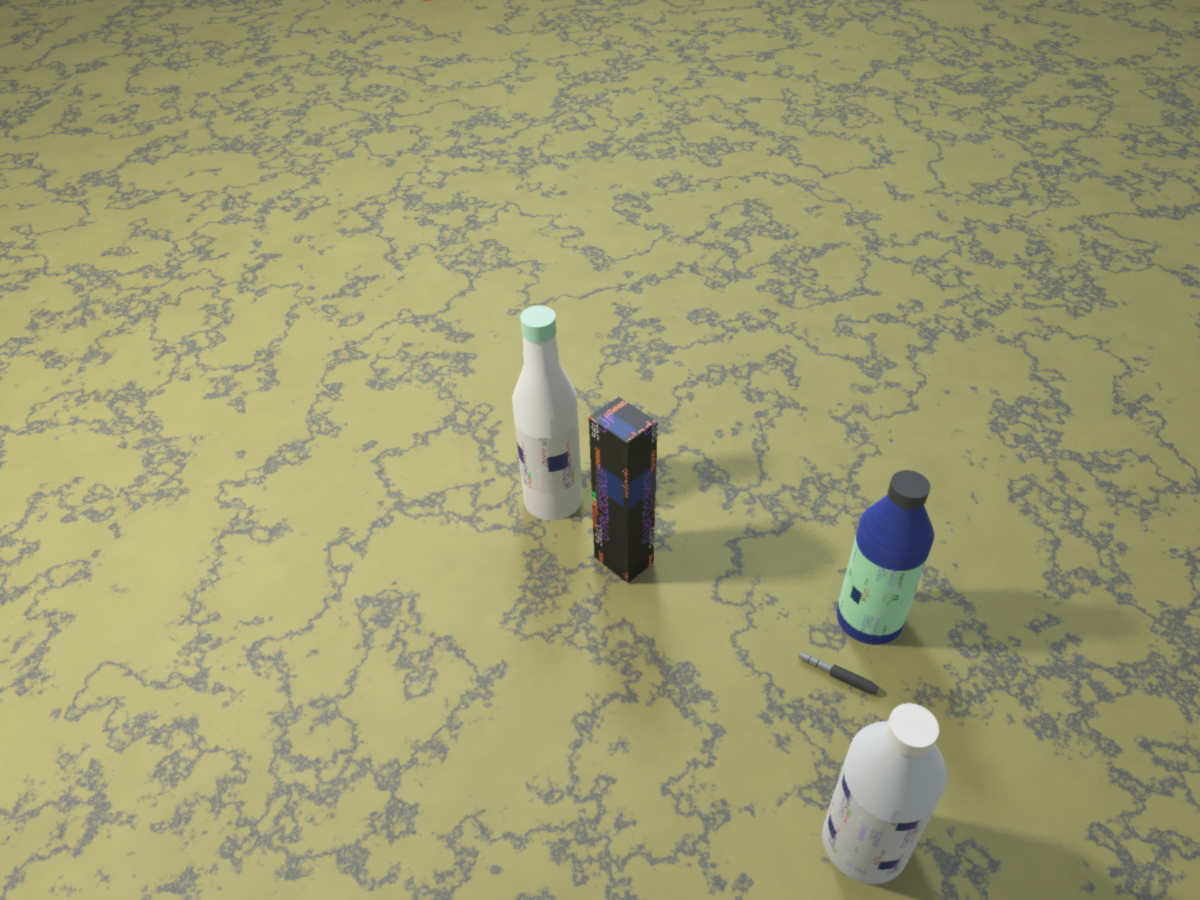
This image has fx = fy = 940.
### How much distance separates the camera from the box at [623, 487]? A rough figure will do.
801 millimeters

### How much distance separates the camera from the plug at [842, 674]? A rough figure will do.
805 millimeters

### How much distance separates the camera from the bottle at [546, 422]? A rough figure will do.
855 millimeters

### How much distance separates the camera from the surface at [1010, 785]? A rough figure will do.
742 millimeters

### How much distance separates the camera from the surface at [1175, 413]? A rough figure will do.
1040 millimeters

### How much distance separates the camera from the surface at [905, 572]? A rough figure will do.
764 millimeters

